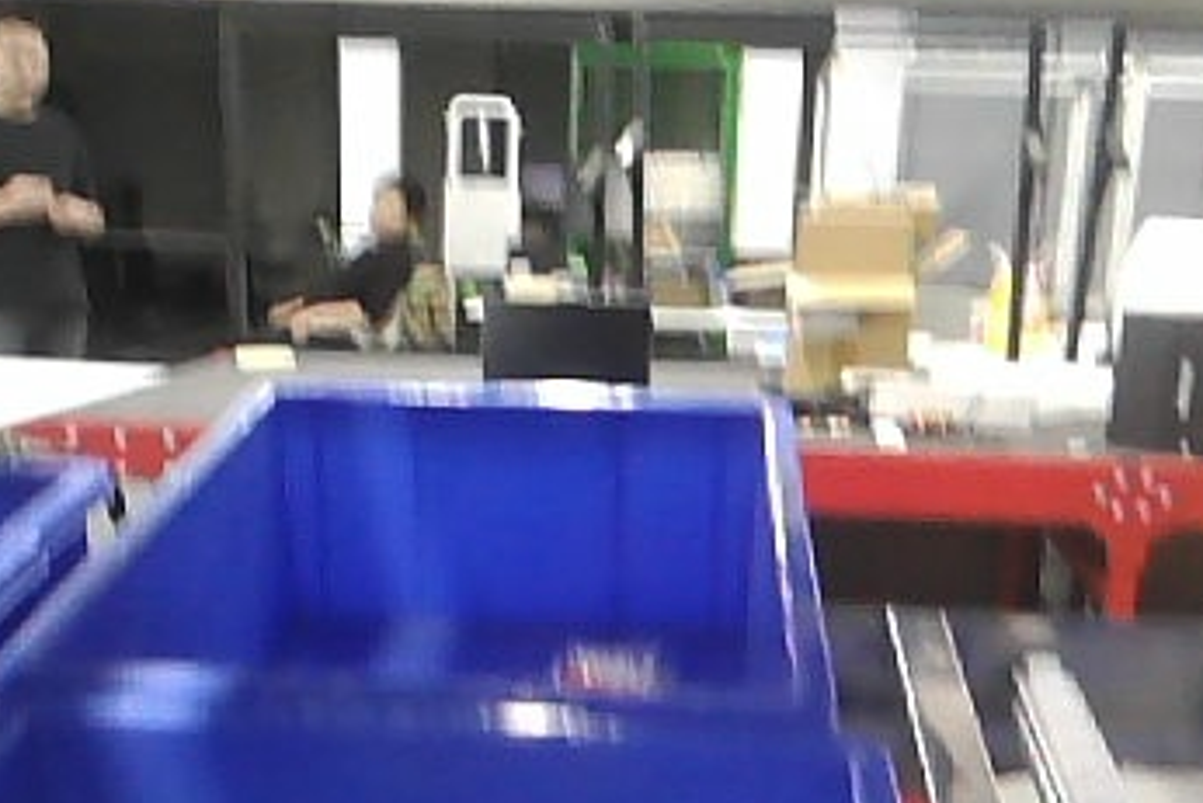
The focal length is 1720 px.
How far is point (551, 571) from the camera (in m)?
1.119
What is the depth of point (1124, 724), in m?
1.153
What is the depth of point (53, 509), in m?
0.819
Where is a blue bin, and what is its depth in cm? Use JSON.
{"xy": [561, 540], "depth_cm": 111.1}
